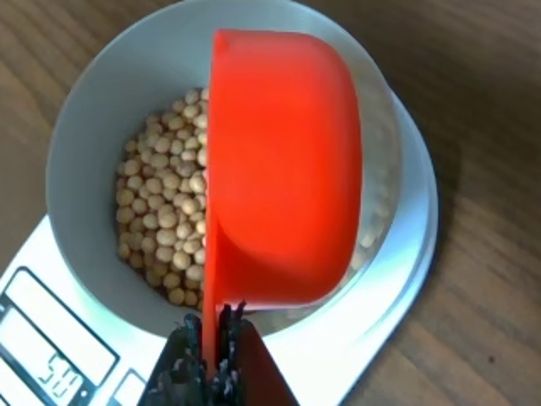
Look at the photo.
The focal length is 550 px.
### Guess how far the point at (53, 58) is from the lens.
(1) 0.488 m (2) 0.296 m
2

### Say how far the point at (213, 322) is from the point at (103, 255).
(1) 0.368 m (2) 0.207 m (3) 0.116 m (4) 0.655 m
3

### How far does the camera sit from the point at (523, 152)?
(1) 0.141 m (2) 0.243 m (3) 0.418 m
2

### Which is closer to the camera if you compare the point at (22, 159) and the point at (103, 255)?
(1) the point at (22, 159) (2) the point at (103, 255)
2

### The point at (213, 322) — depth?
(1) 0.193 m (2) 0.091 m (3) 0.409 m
2

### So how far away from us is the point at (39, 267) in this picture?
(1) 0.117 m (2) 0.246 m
2

